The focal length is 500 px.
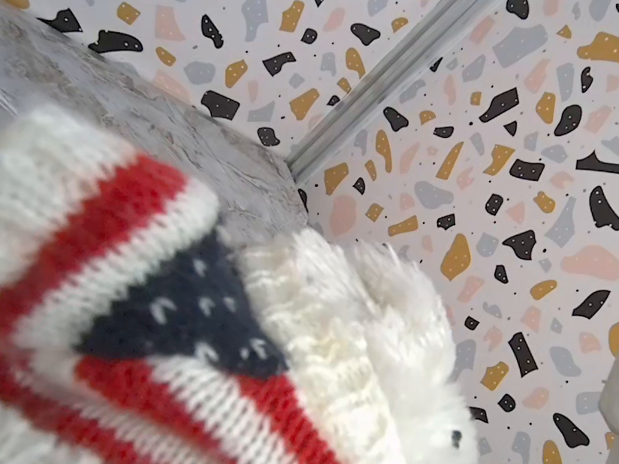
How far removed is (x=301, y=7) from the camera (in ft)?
2.297

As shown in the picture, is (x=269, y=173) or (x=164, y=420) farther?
(x=269, y=173)

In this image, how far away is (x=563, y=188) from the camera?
2.151ft

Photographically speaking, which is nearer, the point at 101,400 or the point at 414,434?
the point at 101,400

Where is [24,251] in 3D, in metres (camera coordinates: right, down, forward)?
(-0.039, 0.003, 0.076)

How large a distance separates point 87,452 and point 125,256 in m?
0.027

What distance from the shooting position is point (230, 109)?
773 millimetres

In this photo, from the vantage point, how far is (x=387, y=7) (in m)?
0.744

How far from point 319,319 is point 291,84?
2.335 feet

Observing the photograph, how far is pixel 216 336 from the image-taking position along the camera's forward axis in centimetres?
8.2

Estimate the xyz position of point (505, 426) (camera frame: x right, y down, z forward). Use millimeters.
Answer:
(261, 241, 616)

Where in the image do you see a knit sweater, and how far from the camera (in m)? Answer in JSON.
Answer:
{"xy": [164, 360], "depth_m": 0.077}

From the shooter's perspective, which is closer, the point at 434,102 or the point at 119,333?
the point at 119,333

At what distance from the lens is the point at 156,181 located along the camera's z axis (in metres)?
0.085

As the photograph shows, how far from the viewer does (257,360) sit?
0.084 metres

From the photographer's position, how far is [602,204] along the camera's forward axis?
0.625m

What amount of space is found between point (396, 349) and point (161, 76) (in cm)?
65.6

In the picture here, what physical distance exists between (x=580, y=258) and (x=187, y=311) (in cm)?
65.5
